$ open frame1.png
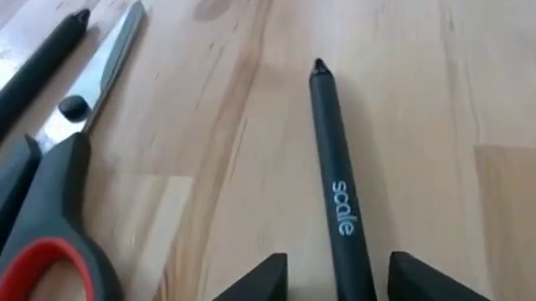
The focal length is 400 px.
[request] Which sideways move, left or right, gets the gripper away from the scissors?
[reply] right
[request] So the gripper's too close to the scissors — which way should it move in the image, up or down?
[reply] down
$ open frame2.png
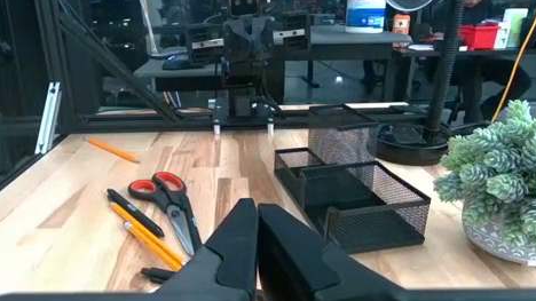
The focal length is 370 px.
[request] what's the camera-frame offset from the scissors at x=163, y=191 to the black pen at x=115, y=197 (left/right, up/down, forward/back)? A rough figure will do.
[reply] 61 mm to the left / 6 mm down / 16 mm back
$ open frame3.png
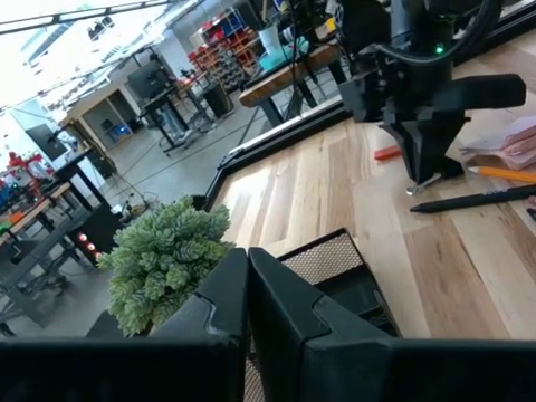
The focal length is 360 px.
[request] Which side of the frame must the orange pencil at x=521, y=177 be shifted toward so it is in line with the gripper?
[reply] left
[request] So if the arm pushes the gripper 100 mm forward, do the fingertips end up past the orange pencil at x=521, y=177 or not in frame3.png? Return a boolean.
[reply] false
